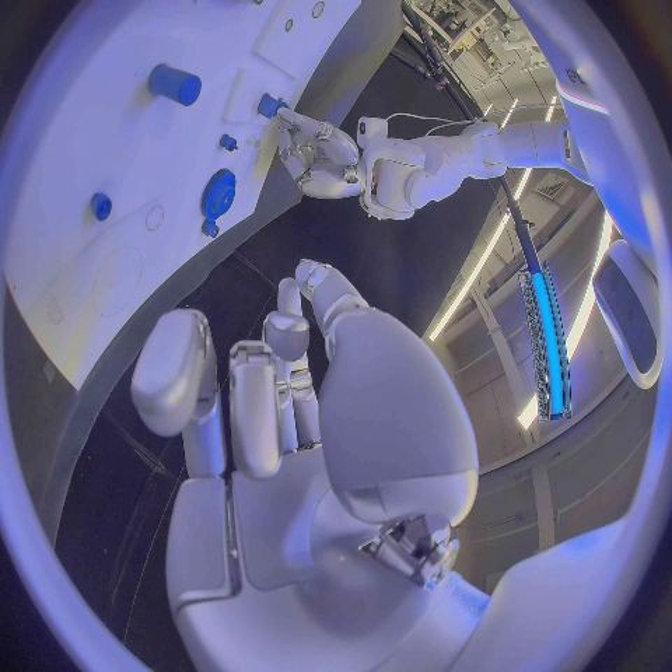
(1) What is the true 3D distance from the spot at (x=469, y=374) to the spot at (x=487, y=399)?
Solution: Looks like 0.404 m.
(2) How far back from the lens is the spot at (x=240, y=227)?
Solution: Maybe 0.362 m.
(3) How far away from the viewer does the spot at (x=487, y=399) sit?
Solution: Maybe 1.994 m.
